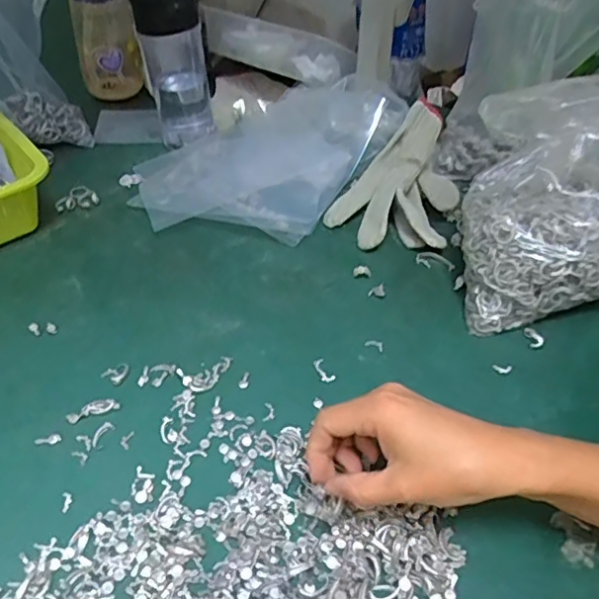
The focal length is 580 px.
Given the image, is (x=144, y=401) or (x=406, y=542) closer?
(x=406, y=542)

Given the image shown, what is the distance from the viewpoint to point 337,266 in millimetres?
547

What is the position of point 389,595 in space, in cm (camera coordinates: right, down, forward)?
(5.2, 17.2, 33.6)

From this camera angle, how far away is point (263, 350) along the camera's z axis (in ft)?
1.55

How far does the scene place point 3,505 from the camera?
0.38 metres

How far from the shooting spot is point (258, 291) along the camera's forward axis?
51.9cm

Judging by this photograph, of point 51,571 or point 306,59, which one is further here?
point 306,59

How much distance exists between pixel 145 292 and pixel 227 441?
0.18 meters

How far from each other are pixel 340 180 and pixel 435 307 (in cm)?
17.7

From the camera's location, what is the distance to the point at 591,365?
0.46 metres

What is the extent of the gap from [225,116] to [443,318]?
0.41 meters

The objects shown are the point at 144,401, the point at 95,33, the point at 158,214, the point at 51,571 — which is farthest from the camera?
the point at 95,33

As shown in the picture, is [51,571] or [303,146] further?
[303,146]

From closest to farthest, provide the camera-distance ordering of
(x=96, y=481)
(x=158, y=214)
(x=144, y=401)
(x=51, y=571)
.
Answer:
(x=51, y=571)
(x=96, y=481)
(x=144, y=401)
(x=158, y=214)

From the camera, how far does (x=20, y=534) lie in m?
0.36

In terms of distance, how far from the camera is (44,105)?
0.72 m

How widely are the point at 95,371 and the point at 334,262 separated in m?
0.24

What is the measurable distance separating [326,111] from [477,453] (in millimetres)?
467

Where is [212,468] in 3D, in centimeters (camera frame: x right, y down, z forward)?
(-6.0, 11.6, 39.8)

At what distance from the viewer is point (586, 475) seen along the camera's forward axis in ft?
1.03

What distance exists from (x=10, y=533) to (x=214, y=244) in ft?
1.01

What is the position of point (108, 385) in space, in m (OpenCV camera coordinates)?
(-0.147, 0.066, 0.446)

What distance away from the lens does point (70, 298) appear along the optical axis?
513 mm
